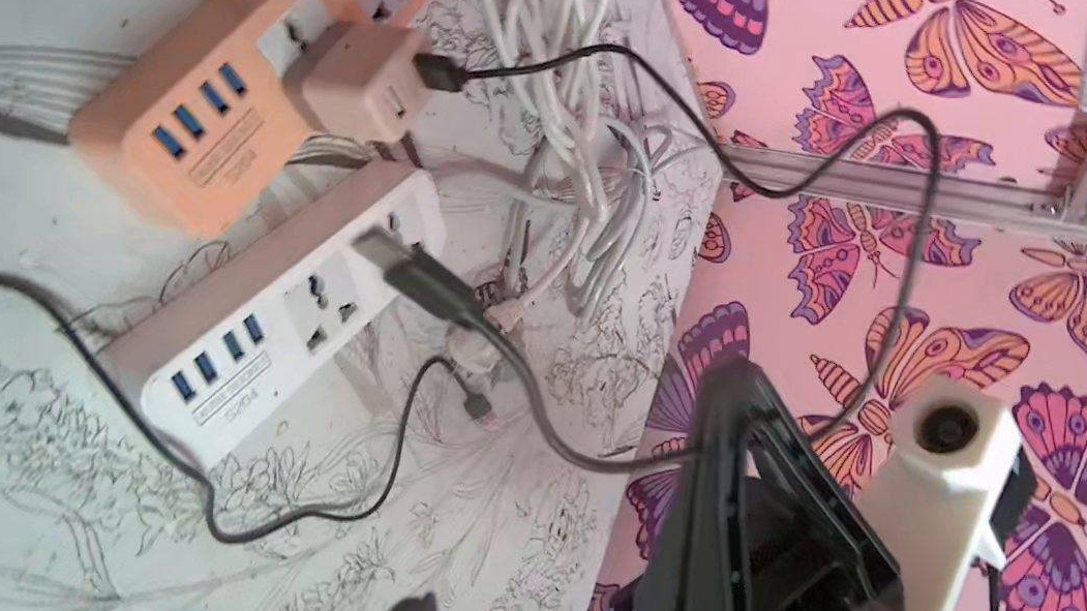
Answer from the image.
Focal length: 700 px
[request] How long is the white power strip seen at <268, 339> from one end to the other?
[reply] 154 mm
